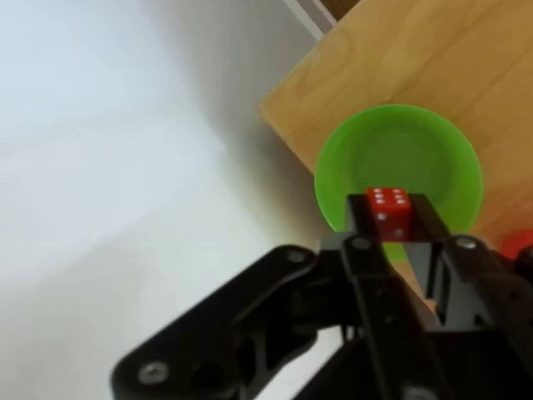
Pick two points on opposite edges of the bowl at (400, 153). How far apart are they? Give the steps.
Real size ≈ 11.5 cm
Edge pixels: (315, 167), (480, 169)
Apparent size = √((480 − 315)² + (169 − 167)²) = 165 px
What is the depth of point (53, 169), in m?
0.280
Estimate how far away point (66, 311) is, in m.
0.238
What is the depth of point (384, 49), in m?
0.342
